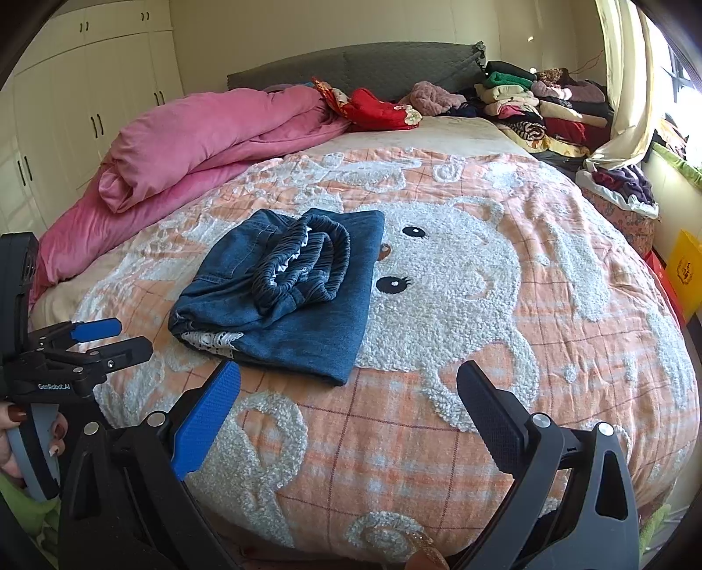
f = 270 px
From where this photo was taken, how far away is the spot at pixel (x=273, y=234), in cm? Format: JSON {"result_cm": 27.8}
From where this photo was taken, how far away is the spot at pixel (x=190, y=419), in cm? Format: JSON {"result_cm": 6.6}
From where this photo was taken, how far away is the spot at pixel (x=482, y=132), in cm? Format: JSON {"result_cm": 91.1}
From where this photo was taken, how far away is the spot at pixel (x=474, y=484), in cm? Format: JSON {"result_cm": 13.1}
